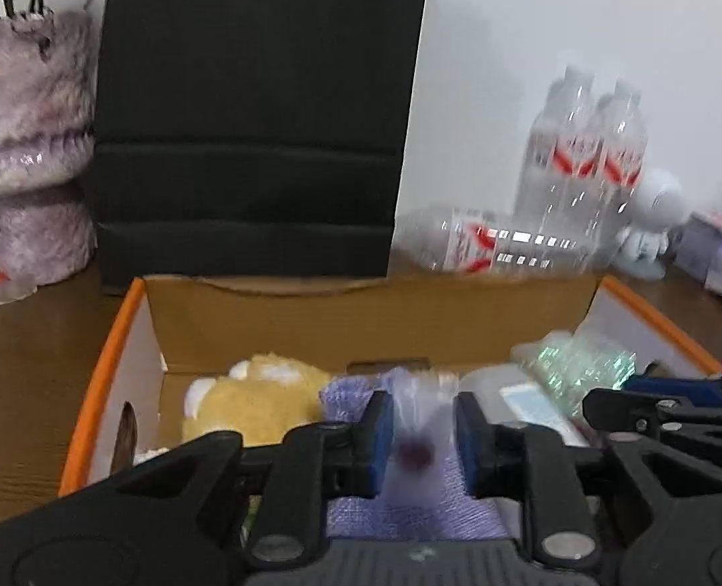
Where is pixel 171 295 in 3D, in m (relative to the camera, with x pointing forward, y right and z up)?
(0.290, -0.116, -0.002)

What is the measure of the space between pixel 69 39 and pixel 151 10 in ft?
0.27

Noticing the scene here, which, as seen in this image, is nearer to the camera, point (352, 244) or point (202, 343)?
point (202, 343)

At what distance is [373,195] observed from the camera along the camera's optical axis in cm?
40.7

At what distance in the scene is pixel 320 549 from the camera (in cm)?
6.1

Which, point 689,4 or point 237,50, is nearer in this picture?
point 237,50

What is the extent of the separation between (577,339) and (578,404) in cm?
4.4

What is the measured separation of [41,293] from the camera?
0.39 meters

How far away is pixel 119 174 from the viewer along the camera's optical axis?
36.0 centimetres

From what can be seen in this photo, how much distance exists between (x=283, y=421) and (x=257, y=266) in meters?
0.24

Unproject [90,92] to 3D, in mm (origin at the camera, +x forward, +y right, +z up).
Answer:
(374, -249, 175)

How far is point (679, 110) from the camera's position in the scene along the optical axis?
1.717 ft

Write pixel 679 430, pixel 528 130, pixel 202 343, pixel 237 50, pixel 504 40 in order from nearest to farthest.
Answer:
1. pixel 679 430
2. pixel 202 343
3. pixel 237 50
4. pixel 504 40
5. pixel 528 130

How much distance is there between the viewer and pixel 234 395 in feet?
0.62

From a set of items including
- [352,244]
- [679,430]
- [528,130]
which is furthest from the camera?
[528,130]

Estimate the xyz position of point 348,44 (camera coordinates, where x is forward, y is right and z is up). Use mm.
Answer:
(347, -14, 189)

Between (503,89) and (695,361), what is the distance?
35.9 centimetres

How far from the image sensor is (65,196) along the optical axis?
1.279 feet

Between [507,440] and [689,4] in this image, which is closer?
[507,440]

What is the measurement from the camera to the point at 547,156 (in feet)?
1.62

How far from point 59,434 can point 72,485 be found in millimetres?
136

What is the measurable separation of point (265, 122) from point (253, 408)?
25.3 cm

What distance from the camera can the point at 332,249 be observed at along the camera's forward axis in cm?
42.2
